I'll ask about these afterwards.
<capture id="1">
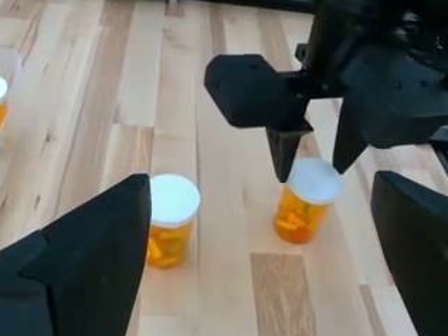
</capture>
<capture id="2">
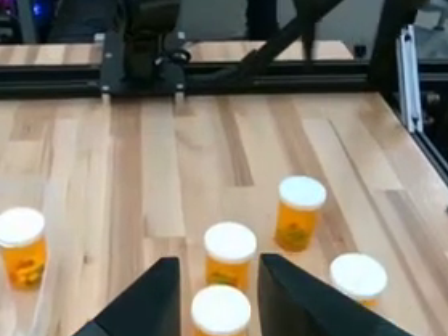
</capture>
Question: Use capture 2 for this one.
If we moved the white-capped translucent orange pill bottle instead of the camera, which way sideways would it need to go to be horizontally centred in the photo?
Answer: right

